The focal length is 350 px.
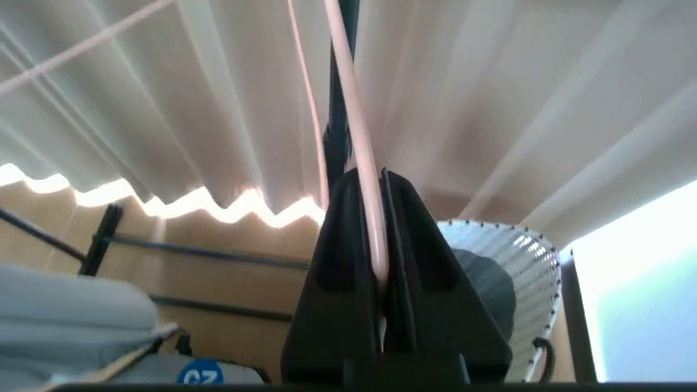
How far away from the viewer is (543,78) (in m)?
0.619

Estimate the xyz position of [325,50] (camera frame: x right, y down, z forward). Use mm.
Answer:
(-36, -251, 609)

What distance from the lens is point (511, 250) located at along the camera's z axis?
2.726 ft

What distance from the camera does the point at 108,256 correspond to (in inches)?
44.14

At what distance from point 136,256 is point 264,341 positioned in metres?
0.496

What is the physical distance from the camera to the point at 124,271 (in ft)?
3.618

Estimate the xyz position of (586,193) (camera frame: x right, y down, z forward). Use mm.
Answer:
(642, -9, 941)

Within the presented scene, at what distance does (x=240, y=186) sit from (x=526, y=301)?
0.861 metres

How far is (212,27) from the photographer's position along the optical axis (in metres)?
0.564

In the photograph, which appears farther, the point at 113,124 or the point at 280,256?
the point at 280,256

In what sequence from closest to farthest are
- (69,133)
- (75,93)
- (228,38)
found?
1. (228,38)
2. (75,93)
3. (69,133)

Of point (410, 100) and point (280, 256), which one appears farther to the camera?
point (280, 256)

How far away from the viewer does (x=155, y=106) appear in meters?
0.729

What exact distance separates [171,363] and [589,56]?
1.001 m

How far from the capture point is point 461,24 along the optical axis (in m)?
0.536

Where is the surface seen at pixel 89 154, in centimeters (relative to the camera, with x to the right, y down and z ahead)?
(-75.8, -12.6, 103.6)

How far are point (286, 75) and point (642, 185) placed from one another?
2.848ft

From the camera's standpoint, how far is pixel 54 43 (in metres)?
0.637

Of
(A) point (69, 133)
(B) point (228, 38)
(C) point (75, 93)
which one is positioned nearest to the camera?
(B) point (228, 38)

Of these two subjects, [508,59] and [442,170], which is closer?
[508,59]

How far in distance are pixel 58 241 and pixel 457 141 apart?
1.083 meters

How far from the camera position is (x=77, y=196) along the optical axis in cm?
118.3

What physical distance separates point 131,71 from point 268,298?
28.13 inches
